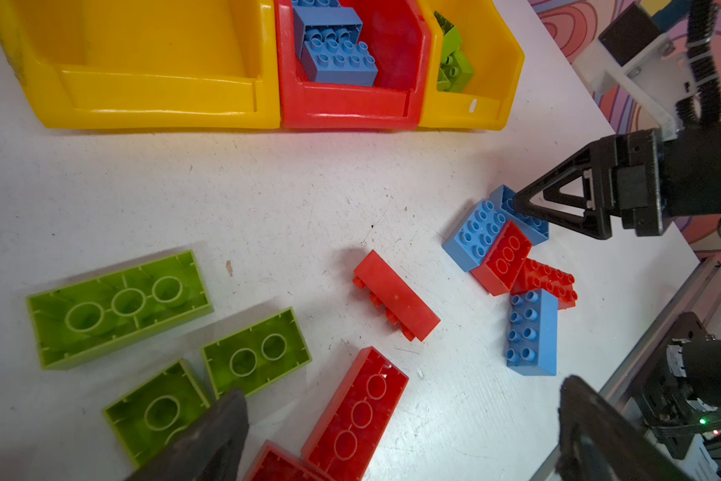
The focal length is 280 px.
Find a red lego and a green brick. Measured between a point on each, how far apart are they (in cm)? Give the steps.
Red lego: pixel (392, 294), depth ≈ 18.5 cm
Green brick: pixel (95, 316), depth ≈ 13.3 cm
Offset across the image ≈ 14.3 cm
Depth offset = 18.5 − 13.3 = 5.2 cm
Distance = √(offset across the image² + depth offset²) = √(14.3² + 5.2²) = 15.2 cm
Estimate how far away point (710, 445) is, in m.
0.307
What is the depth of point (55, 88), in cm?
13.9
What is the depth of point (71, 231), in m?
0.154
